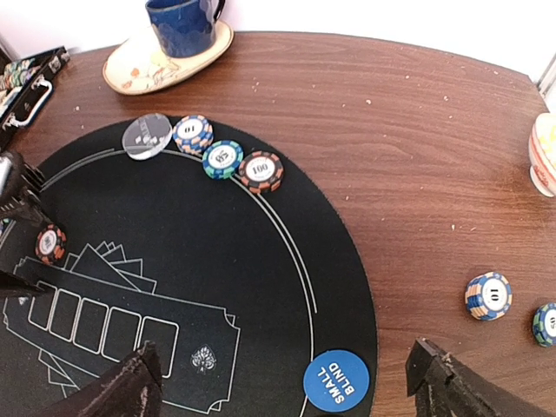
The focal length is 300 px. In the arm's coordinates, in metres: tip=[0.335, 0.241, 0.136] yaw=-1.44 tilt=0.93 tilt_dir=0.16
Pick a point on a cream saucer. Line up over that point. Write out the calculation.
Cream saucer: pixel (137, 69)
Going straight down, the gripper lands at: (295, 360)
Error right in the image ~ -0.218 m
Error up in the image ~ 0.362 m
Image right, in the arm's axes = (cos(yaw), sin(yaw)) = (cos(-1.44), sin(-1.44)) = (0.130, -0.991)
Image up, in the arm's axes = (-sin(yaw), cos(yaw)) = (0.991, 0.130)
Move = error right * image right + error up * image up = -0.218 * (0.130, -0.991) + 0.362 * (0.991, 0.130) = (0.330, 0.263) m
Target = tip + move = (0.335, 0.241) + (0.330, 0.263) = (0.665, 0.504) m
Distance to move = sqrt(0.330**2 + 0.263**2) = 0.422 m
Lined up before moving (within 0.02 m)? 0.422 >= 0.02, so no
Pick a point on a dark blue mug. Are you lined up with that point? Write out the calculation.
Dark blue mug: pixel (182, 22)
Going straight down, the gripper lands at: (295, 360)
Error right in the image ~ -0.125 m
Error up in the image ~ 0.358 m
Image right, in the arm's axes = (cos(yaw), sin(yaw)) = (cos(-1.44), sin(-1.44)) = (0.130, -0.991)
Image up, in the arm's axes = (-sin(yaw), cos(yaw)) = (0.991, 0.130)
Move = error right * image right + error up * image up = -0.125 * (0.130, -0.991) + 0.358 * (0.991, 0.130) = (0.339, 0.170) m
Target = tip + move = (0.335, 0.241) + (0.339, 0.170) = (0.674, 0.411) m
Distance to move = sqrt(0.339**2 + 0.170**2) = 0.379 m
Lined up (within 0.02 m)? 0.379 >= 0.02, so no
